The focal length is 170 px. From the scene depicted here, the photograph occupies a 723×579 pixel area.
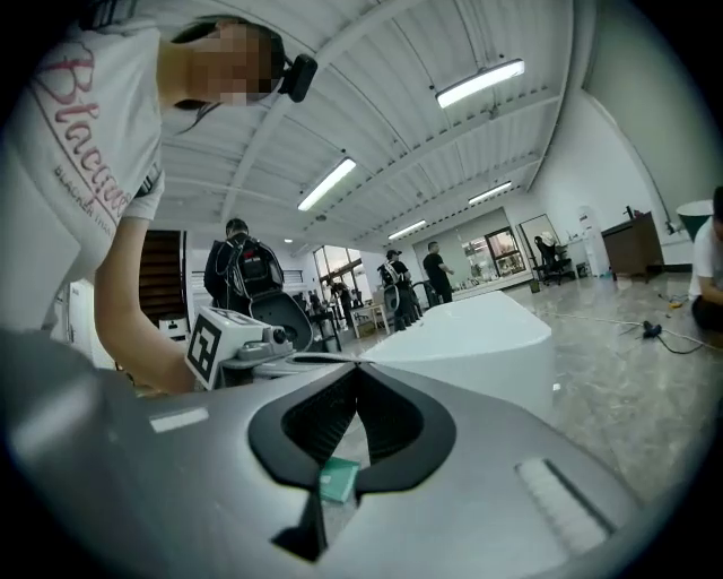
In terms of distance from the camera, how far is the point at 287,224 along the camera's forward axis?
3373mm

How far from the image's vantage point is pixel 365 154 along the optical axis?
2106mm

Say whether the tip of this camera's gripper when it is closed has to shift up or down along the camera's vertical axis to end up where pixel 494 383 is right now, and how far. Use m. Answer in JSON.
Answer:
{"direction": "down", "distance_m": 0.251}

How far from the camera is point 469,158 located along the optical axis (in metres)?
2.442

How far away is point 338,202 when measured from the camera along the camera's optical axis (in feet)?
10.315

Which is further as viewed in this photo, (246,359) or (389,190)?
(389,190)

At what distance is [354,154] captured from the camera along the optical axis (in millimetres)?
2065

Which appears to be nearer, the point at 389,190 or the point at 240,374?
the point at 240,374

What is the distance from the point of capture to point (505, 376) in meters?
0.397

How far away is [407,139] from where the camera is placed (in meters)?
1.932

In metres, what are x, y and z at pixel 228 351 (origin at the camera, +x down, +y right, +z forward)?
(0.057, -0.120, 0.125)

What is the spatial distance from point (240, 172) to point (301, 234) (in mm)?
2134

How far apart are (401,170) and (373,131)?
0.777m

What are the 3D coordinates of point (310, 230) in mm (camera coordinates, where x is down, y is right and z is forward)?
(-1388, -1265, 3884)

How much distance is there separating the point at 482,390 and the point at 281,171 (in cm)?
295.9

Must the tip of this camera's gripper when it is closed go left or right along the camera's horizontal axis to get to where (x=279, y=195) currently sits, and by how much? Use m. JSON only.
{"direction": "left", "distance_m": 1.373}

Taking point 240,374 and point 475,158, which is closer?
point 240,374

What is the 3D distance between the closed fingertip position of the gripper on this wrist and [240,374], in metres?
0.107

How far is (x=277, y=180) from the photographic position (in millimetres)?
2147

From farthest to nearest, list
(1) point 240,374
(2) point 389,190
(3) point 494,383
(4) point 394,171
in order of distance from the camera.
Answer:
(2) point 389,190 > (4) point 394,171 > (3) point 494,383 > (1) point 240,374

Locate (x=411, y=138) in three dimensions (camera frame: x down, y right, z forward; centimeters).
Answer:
(-212.7, 69.8, 192.0)

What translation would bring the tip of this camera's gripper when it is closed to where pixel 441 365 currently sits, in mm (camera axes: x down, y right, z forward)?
(210, 271, 410)

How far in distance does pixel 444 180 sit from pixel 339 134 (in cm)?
248.8

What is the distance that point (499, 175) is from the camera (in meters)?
2.764

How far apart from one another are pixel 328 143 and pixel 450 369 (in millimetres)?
2583

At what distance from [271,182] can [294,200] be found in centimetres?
58.6

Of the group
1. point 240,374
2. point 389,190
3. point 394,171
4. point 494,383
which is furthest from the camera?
point 389,190
